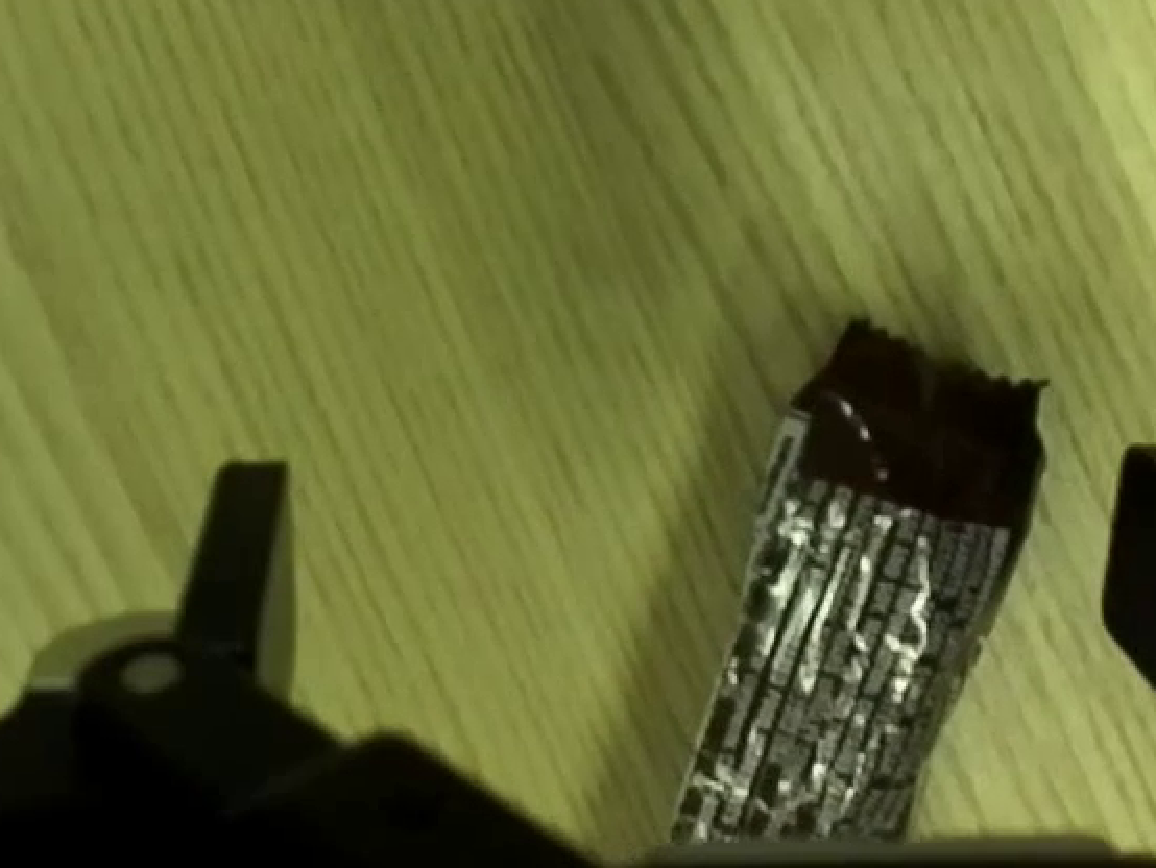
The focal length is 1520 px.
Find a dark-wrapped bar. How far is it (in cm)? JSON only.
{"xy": [869, 631], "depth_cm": 18.4}
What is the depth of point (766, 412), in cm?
20.4
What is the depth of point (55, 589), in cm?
21.8
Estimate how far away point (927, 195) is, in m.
0.196
